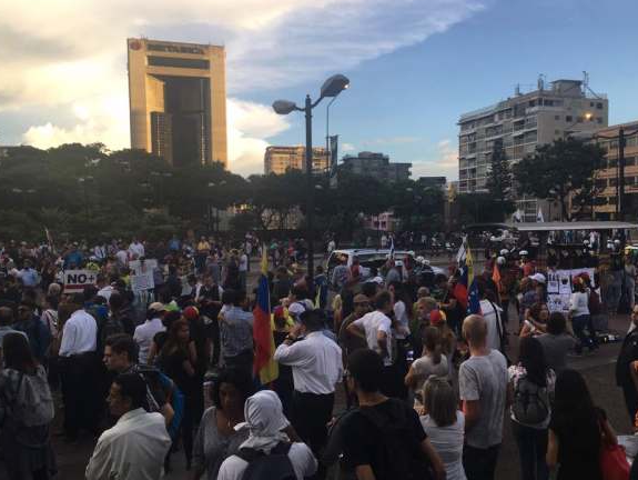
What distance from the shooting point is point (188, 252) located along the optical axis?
1097 inches

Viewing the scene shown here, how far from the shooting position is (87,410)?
7493mm

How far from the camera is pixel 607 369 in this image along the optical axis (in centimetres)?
1041

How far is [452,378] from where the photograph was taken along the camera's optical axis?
6018 mm

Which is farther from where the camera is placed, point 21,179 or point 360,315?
point 21,179

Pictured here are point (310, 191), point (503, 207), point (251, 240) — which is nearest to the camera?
point (310, 191)

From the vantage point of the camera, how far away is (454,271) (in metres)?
13.5

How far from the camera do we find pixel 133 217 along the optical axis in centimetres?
4321

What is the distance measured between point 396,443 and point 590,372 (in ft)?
27.6

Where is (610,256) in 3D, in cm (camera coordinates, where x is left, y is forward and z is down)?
(-907, 1814, 50)

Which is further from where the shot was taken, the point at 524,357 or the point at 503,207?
the point at 503,207

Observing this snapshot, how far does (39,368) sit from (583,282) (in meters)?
10.3

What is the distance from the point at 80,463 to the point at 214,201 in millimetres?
53002

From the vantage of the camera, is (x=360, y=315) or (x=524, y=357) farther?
(x=360, y=315)

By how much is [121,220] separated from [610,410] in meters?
37.7

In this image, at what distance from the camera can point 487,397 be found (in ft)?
14.8

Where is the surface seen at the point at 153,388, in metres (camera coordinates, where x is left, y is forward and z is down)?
(1.28, 4.53, 1.15)

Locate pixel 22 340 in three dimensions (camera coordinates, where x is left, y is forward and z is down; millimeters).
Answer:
(2539, 5033, 861)

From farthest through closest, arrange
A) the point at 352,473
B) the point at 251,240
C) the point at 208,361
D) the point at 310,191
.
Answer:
the point at 251,240 → the point at 310,191 → the point at 208,361 → the point at 352,473

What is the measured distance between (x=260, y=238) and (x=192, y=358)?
4539 centimetres

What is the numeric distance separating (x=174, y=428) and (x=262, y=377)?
5.54 feet

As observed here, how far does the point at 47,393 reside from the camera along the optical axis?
5.20 m

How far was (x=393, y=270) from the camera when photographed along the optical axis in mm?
13757
